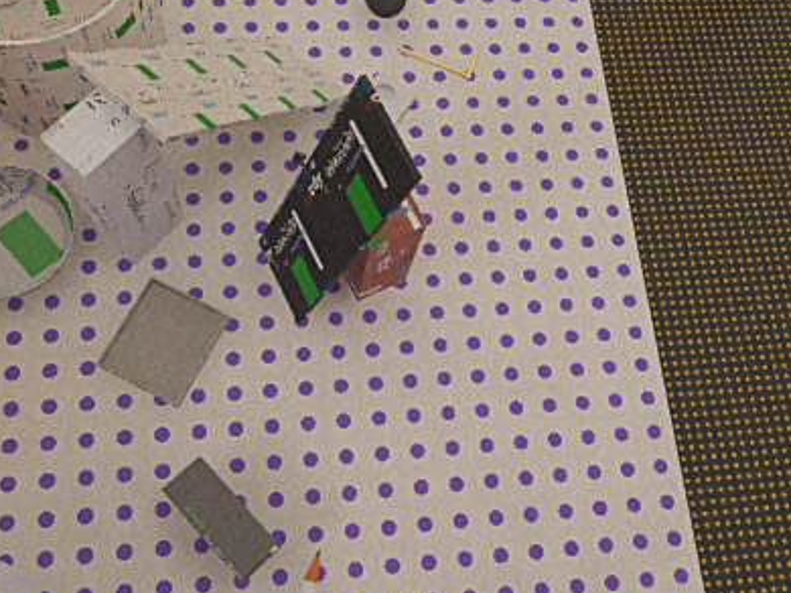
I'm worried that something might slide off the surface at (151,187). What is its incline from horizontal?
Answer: 90°
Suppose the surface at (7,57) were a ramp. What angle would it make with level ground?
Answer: 90°
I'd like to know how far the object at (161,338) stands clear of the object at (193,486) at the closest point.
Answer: 0.05 m
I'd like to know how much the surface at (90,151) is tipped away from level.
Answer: 0°
